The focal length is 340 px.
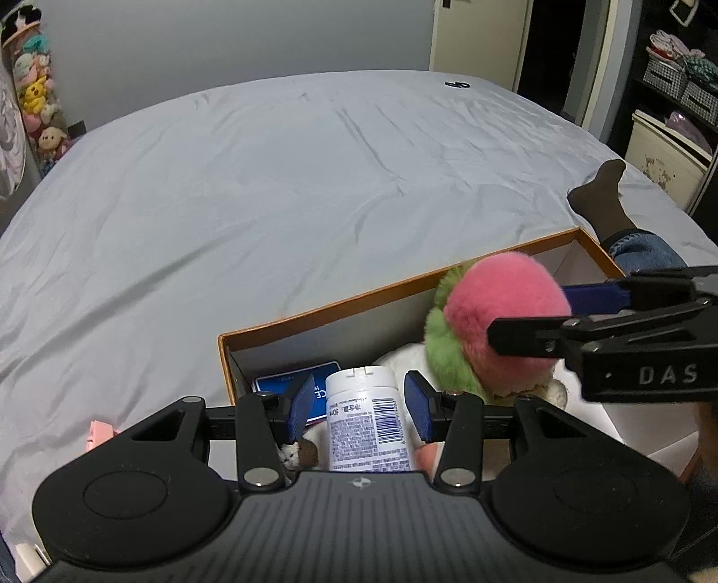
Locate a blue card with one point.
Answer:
(287,381)

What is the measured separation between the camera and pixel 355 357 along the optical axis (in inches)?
8.92

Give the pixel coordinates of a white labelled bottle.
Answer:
[364,422]

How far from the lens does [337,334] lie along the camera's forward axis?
20.4cm

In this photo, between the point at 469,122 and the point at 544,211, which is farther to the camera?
the point at 469,122

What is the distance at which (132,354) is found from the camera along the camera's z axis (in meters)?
0.263

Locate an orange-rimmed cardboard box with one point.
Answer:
[337, 310]

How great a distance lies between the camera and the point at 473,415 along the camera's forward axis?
0.085 meters

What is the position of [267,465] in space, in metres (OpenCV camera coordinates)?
(-0.021, 0.036, 0.063)

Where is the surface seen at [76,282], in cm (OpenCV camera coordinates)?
(-37.3, -1.7, 31.4)

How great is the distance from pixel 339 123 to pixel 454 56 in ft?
5.825

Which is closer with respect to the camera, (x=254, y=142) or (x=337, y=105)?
(x=254, y=142)

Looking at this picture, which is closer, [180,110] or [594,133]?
[180,110]

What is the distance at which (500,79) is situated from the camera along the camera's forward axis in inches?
74.47

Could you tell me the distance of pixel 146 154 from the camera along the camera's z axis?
55.0 cm

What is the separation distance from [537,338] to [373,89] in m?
0.918

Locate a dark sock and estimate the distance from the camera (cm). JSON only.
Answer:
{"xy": [601, 193], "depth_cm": 47.2}

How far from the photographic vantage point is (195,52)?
1.355m

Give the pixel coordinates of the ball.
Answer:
(498, 314)

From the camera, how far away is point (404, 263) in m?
0.358

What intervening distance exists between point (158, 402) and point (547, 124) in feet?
3.640

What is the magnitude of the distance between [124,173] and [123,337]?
1.386 ft

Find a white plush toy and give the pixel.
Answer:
(404,359)
